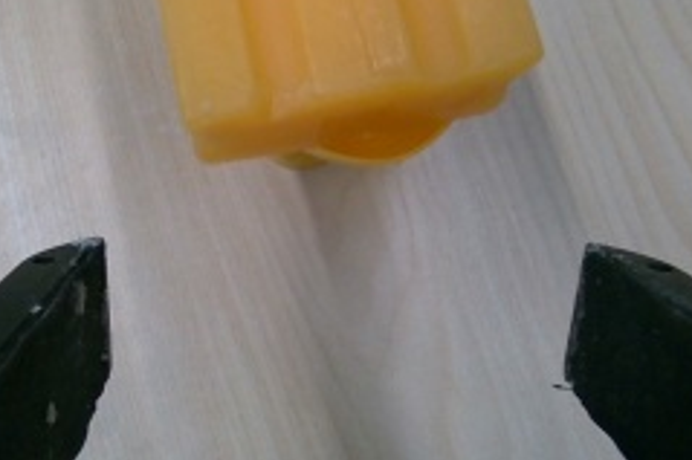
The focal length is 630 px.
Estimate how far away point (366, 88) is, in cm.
11.9
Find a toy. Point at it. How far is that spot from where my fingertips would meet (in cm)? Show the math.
Where the fingertips would meet: at (326, 264), depth ≈ 11.2 cm
Toy: at (337, 13), depth ≈ 12.1 cm
Ahead = object depth − fingertip depth = 12.1 − 11.2 = 0.9 cm
Right of the fingertips ≈ 0.3 cm
Down from the fingertips ≈ -4.8 cm
Distance = √(ahead² + right² + down²) = √(0.9² + 0.3² + (-4.8)²) = 4.9 cm
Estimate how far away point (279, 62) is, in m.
0.119
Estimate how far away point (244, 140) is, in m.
0.127
